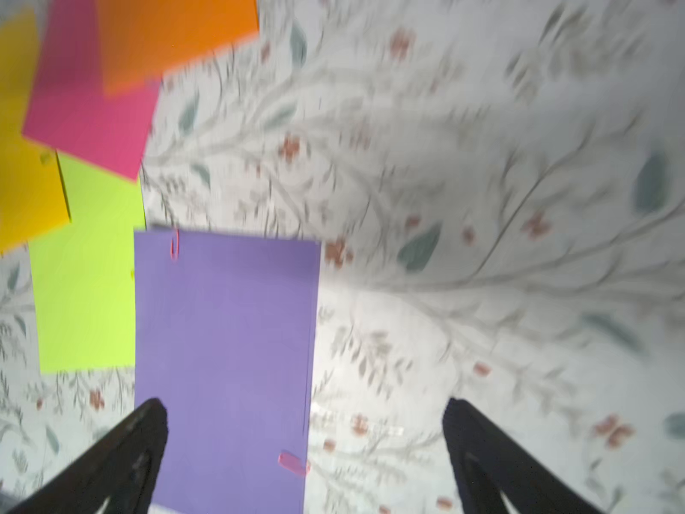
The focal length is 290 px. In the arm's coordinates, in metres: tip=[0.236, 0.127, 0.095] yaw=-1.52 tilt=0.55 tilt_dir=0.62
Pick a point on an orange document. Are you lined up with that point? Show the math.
Orange document: at (155, 34)
Spot straight below the gripper: (357, 336)
Gap right in the picture ≈ -0.166 m
Gap up in the picture ≈ 0.214 m
Picture right, in the arm's axes = (cos(yaw), sin(yaw)) = (cos(-1.52), sin(-1.52)) = (0.051, -0.999)
Picture up, in the arm's axes = (-sin(yaw), cos(yaw)) = (0.999, 0.051)
Move = gap right · picture right + gap up · picture up = -0.166 · (0.051, -0.999) + 0.214 · (0.999, 0.051) = (0.205, 0.177) m
Target = tip + move = (0.236, 0.127) + (0.205, 0.177) = (0.441, 0.304) m
Distance to move = √(0.205² + 0.177²) = 0.271 m
Lined up (within 0.02 m)? 0.271 ≥ 0.02, so no
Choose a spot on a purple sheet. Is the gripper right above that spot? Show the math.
Purple sheet: at (226, 304)
Spot straight below the gripper: (357, 336)
Gap right in the picture ≈ -0.097 m
Gap up in the picture ≈ 0.013 m
Picture right, in the arm's axes = (cos(yaw), sin(yaw)) = (cos(-1.52), sin(-1.52)) = (0.051, -0.999)
Picture up, in the arm's axes = (-sin(yaw), cos(yaw)) = (0.999, 0.051)
Move = gap right · picture right + gap up · picture up = -0.097 · (0.051, -0.999) + 0.013 · (0.999, 0.051) = (0.008, 0.098) m
Target = tip + move = (0.236, 0.127) + (0.008, 0.098) = (0.244, 0.225) m
Distance to move = √(0.008² + 0.098²) = 0.098 m
Lined up (within 0.02 m)? 0.098 ≥ 0.02, so no
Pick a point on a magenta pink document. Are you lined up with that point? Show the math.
Magenta pink document: at (95, 127)
Spot straight below the gripper: (357, 336)
Gap right in the picture ≈ -0.232 m
Gap up in the picture ≈ 0.151 m
Picture right, in the arm's axes = (cos(yaw), sin(yaw)) = (cos(-1.52), sin(-1.52)) = (0.051, -0.999)
Picture up, in the arm's axes = (-sin(yaw), cos(yaw)) = (0.999, 0.051)
Move = gap right · picture right + gap up · picture up = -0.232 · (0.051, -0.999) + 0.151 · (0.999, 0.051) = (0.139, 0.239) m
Target = tip + move = (0.236, 0.127) + (0.139, 0.239) = (0.375, 0.366) m
Distance to move = √(0.139² + 0.239²) = 0.276 m
Lined up (within 0.02 m)? 0.276 ≥ 0.02, so no
